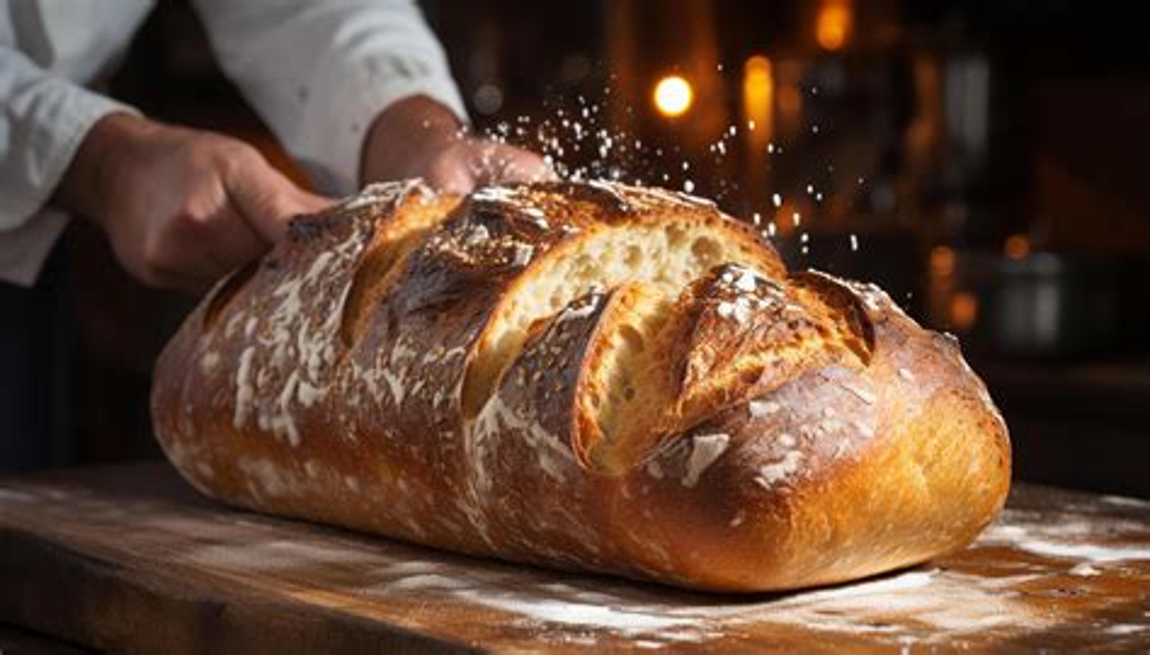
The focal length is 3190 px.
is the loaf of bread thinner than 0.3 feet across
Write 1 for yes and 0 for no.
0
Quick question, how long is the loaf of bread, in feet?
1.1 feet
